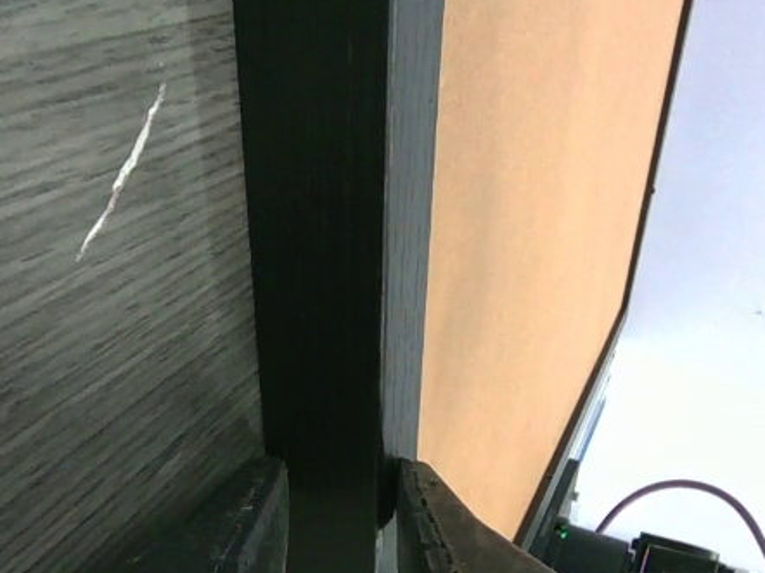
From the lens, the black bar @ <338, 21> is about 10.4 cm away.
